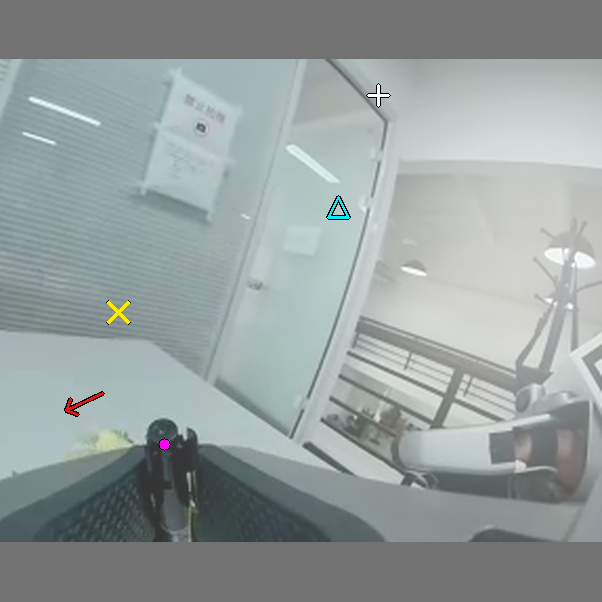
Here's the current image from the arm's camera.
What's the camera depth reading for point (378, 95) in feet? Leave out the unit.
6.3
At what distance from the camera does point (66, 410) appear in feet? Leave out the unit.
1.3
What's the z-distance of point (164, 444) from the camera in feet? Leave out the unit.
0.3
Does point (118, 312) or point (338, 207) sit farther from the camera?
point (338, 207)
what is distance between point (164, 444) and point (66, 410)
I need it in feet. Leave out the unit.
1.6
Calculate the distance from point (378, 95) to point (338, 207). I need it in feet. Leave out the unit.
2.5
